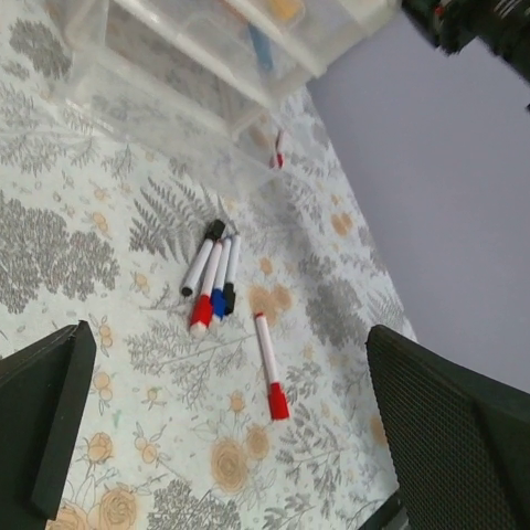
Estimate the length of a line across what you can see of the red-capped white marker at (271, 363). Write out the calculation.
Physical size ≈ 10.2 cm
Opposite edges: (263, 314), (280, 419)
Apparent size = √((280 - 263)² + (419 - 314)²) = 106 px
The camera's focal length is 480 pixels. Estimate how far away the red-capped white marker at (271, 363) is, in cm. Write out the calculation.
Depth = focal length × physical size / apparent size = 480 × 10.2 / 106 = 46.2 cm
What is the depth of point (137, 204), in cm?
42.5
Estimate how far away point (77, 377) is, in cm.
13.3
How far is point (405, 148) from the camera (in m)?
0.840
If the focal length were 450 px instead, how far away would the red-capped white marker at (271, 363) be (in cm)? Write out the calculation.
Depth = focal length × physical size / apparent size = 450 × 10.2 / 106 = 43.3 cm
